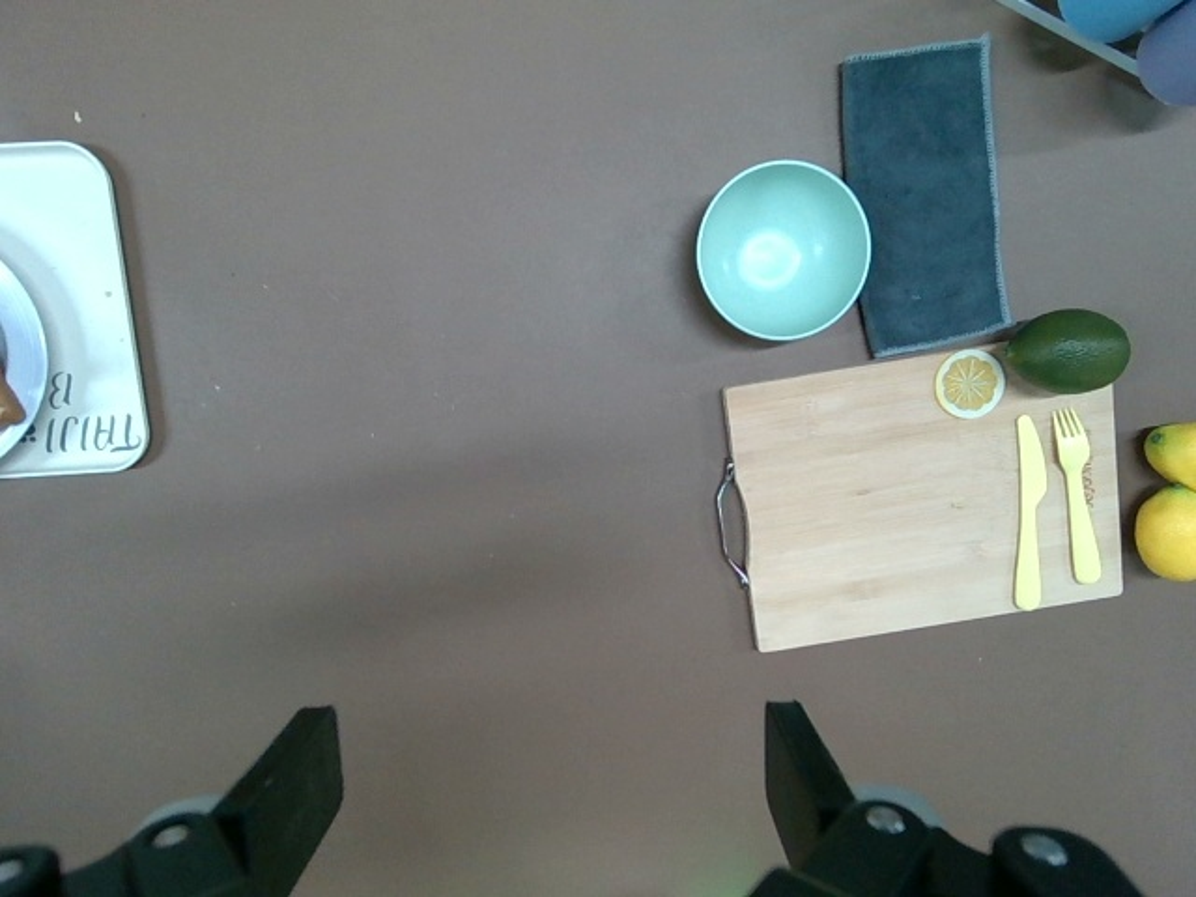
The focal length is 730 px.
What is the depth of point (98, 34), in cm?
56.4
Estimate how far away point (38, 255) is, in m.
0.584
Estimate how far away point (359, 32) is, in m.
0.568
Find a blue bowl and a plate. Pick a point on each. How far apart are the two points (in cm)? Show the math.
Blue bowl: pixel (782, 234), depth ≈ 58.6 cm
Plate: pixel (23, 337), depth ≈ 59.2 cm
Gap in the image plane ≈ 63.0 cm
Depth gap = 59.2 - 58.6 = 0.6 cm
Straight-line distance = √(gap in the image plane² + depth gap²) = √(63.0² + 0.6²) = 63.0 cm
